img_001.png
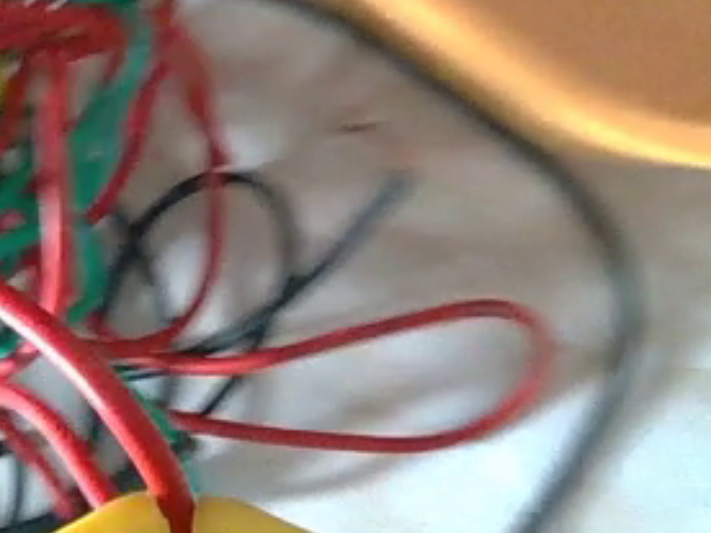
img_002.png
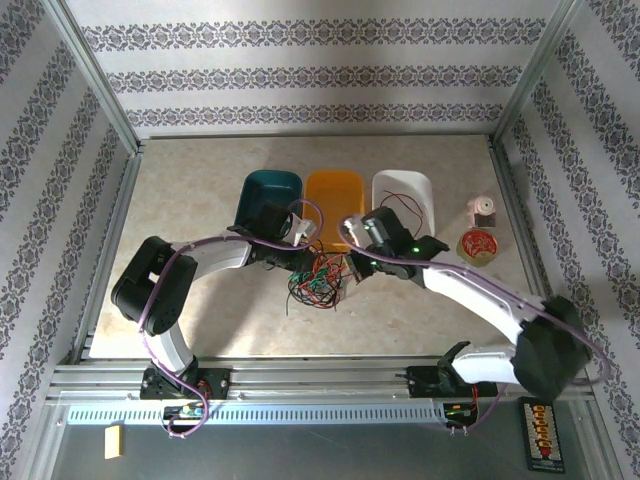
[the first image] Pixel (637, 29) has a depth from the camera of 8.5 in.
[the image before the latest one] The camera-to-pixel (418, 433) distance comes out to 8.4 in.
